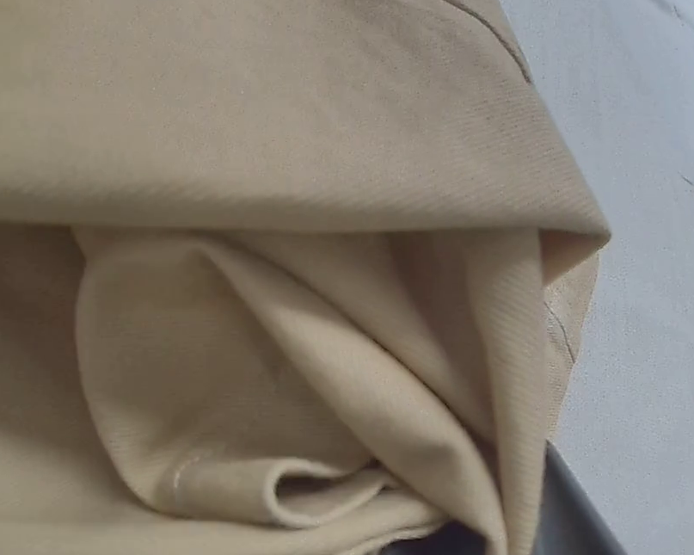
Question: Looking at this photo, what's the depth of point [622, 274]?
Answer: Roughly 21.9 centimetres.

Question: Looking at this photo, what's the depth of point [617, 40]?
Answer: Roughly 28.5 centimetres.

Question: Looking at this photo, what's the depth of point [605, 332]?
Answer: Roughly 20.2 centimetres.

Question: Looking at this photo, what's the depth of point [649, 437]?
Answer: Roughly 20.3 centimetres.

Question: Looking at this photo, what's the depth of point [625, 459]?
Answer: Roughly 19.0 centimetres.

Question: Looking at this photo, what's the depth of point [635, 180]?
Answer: Roughly 24.8 centimetres.

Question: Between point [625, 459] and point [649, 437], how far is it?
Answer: Best guess: 2.9 centimetres.

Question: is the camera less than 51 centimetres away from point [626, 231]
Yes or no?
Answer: Yes

